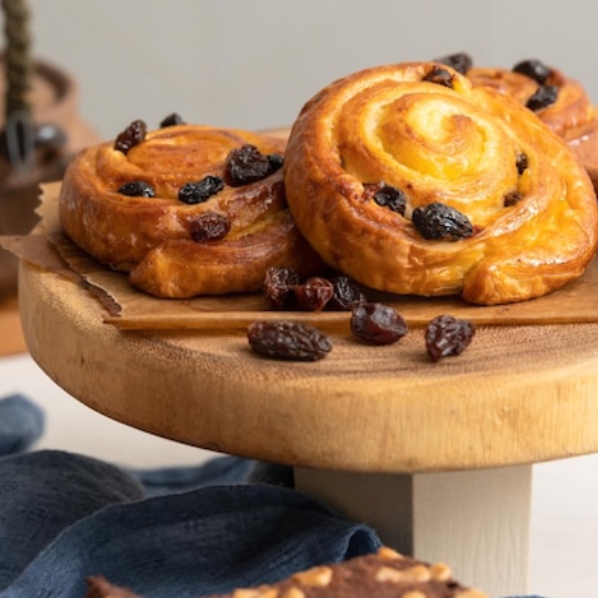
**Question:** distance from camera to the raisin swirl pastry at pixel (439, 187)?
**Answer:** 0.658 m

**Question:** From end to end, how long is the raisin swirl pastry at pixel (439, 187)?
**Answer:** 0.084 m

